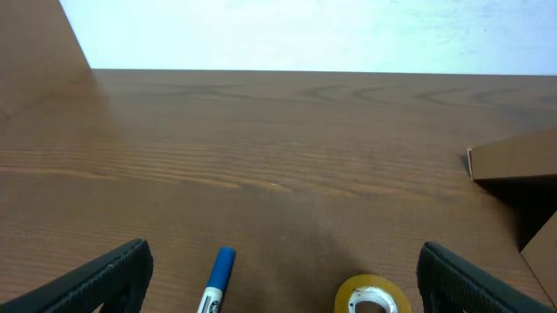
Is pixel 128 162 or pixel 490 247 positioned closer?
pixel 490 247

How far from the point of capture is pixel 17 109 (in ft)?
1.674

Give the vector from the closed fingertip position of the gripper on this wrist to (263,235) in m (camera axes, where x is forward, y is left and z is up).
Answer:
(0.186, 0.016, -0.044)

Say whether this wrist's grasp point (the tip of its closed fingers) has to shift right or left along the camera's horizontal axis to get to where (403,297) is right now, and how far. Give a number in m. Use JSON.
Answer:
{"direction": "right", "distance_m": 0.093}

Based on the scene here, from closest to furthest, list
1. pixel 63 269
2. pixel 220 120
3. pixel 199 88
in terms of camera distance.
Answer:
1. pixel 63 269
2. pixel 220 120
3. pixel 199 88

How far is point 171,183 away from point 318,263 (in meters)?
0.203

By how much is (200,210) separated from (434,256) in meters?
0.263

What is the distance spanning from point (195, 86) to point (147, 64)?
6.46 inches

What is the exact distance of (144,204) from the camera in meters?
0.320

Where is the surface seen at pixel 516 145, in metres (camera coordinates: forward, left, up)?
(0.259, -0.219, 0.011)

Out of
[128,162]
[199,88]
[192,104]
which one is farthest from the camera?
[199,88]

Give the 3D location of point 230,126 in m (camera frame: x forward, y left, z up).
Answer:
(0.439, 0.078, 0.047)

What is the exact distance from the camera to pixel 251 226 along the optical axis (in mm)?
291

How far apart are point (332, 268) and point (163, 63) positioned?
0.572 m

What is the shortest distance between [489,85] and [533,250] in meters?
0.370

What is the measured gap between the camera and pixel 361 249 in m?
0.265

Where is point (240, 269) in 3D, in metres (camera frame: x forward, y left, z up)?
(0.254, 0.036, -0.101)

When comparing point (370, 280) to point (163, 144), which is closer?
point (370, 280)

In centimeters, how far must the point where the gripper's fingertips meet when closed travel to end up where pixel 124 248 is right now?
4.8

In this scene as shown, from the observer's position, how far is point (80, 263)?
26.4 centimetres

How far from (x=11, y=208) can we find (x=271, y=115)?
0.349 meters

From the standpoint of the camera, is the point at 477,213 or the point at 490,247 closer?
the point at 490,247

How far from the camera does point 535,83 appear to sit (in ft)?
1.638

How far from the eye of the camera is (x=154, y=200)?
1.063ft

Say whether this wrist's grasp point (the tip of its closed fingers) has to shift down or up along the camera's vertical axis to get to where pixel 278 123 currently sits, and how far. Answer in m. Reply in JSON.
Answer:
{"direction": "up", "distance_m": 0.086}

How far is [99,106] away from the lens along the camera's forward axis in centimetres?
51.1

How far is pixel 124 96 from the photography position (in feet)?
1.765
